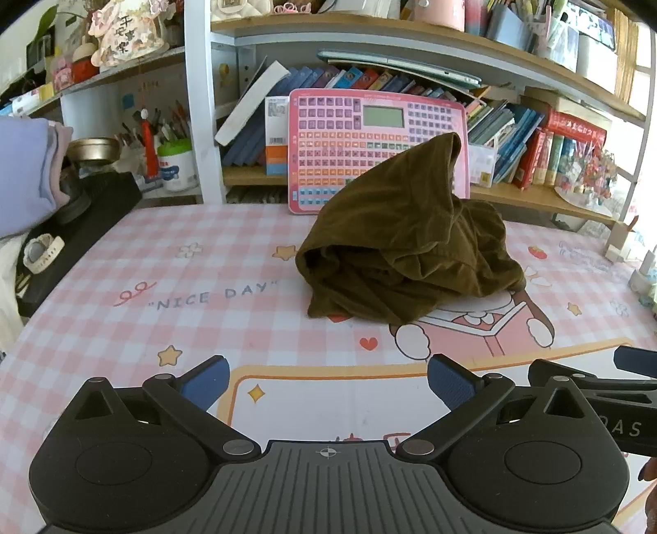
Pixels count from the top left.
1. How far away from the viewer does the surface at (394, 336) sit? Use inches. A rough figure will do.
11
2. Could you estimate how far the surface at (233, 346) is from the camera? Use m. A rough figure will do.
0.27
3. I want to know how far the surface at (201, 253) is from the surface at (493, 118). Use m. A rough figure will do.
0.58
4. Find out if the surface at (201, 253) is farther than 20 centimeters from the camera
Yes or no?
yes
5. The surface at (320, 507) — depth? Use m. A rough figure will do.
0.04
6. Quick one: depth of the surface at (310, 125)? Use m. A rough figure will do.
0.45
